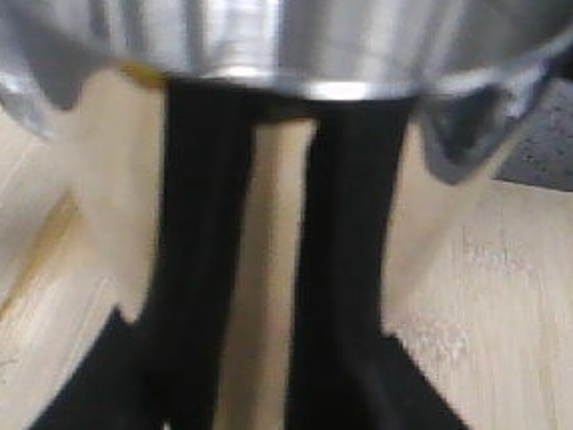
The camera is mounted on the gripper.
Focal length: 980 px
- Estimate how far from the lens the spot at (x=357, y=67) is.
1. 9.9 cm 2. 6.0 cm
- 1
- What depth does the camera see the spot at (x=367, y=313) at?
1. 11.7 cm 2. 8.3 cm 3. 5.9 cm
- 2
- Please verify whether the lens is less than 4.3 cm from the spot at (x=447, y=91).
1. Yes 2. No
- 2
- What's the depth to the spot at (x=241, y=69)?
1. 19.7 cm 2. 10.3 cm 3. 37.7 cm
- 2
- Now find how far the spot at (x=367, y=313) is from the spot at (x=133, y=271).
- 1.9 cm
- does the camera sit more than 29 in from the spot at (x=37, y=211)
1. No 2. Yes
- 1
